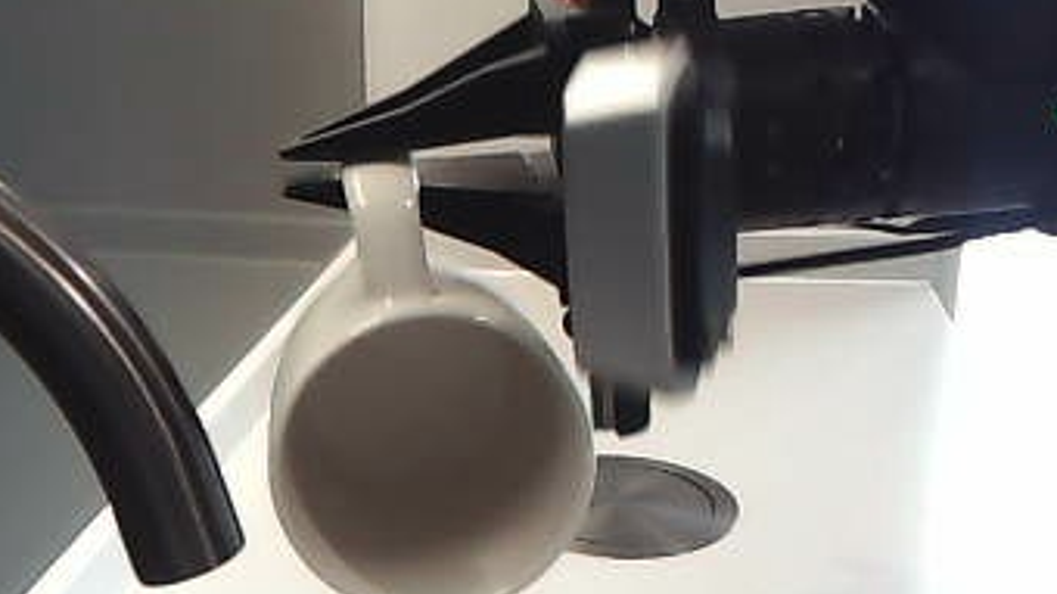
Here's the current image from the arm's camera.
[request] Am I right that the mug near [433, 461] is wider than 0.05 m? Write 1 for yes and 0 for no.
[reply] 1
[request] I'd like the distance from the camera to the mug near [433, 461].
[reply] 406 mm, roughly.
